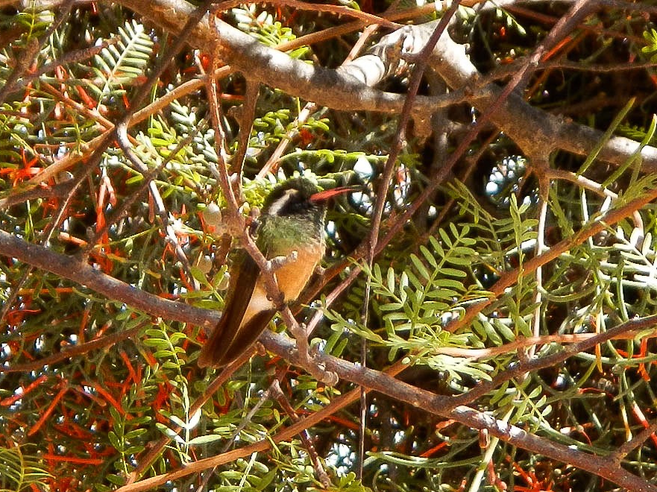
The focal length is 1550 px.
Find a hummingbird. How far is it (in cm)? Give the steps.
Location: (274, 241)
Endpoints: (215, 367), (315, 186)
Apparent span = sqrt((315 - 215)**2 + (367 - 186)**2) = 207 px
Physical span ~ 7.0 cm
Depth = focal length * physical span / apparent span = 1550 * 7.0 / 207 = 52.4 cm
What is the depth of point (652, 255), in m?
0.450
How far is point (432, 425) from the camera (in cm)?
54.0
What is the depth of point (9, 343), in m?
0.536
